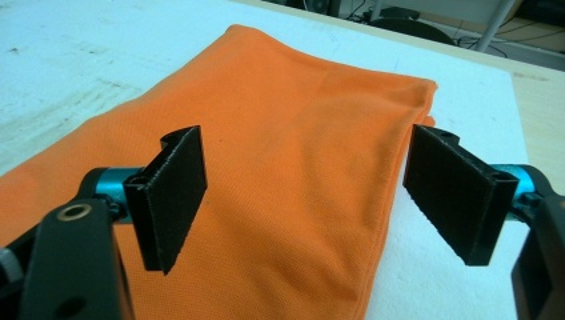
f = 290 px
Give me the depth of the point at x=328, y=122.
Estimated at 0.220 meters.

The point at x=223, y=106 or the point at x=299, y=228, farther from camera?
The point at x=223, y=106 is the more distant one.

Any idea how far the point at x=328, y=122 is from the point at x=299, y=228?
I get 0.091 meters.

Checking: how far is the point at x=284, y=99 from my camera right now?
I'd estimate 0.249 meters.

